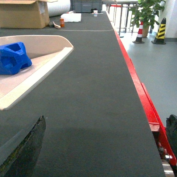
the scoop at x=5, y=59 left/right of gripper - left
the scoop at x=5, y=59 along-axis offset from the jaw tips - 18 cm
